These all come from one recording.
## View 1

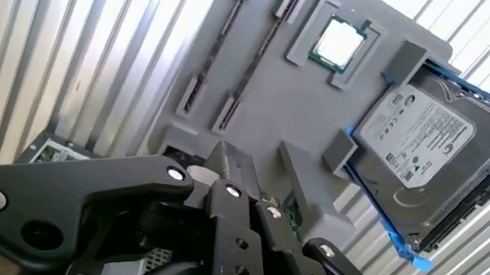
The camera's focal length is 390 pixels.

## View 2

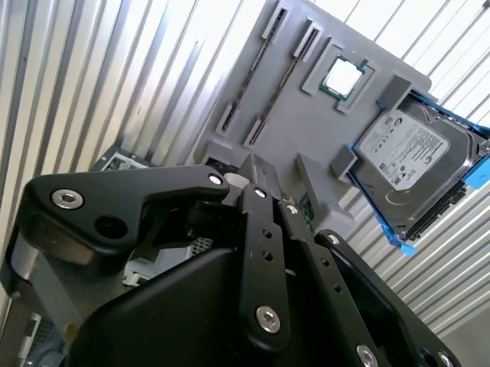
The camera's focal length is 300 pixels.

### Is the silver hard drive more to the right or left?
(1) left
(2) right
(2) right

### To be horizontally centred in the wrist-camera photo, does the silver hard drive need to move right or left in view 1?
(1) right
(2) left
(2) left

